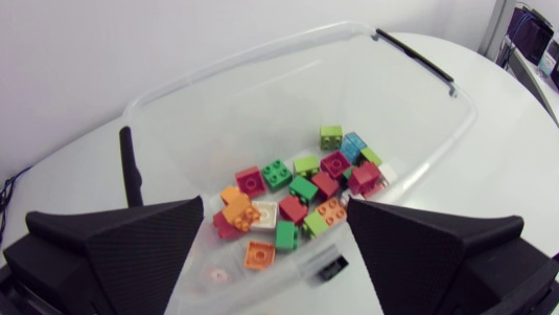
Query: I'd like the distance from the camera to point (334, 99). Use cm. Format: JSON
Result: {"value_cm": 31.9}
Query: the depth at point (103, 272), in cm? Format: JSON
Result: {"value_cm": 3.9}
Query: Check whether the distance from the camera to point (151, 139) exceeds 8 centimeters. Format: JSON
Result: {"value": true}
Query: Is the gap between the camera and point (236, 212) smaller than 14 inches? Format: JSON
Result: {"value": true}
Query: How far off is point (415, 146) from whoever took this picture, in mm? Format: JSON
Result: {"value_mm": 245}
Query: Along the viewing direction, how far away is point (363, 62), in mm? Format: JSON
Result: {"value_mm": 265}
